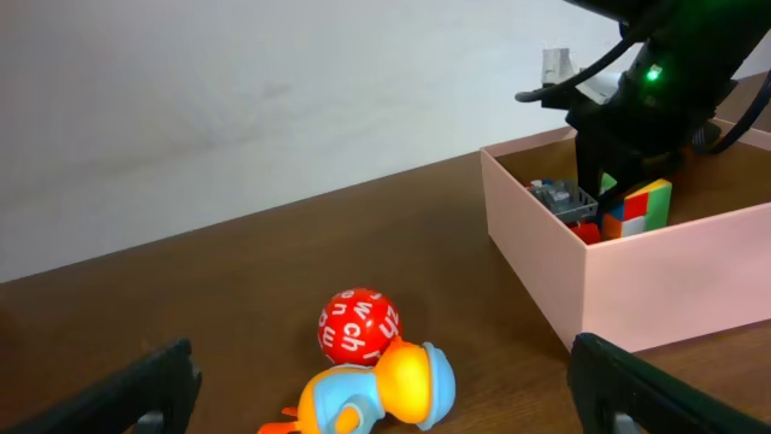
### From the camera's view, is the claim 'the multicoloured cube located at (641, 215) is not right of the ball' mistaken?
yes

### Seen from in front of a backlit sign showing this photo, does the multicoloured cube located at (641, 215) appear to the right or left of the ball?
right

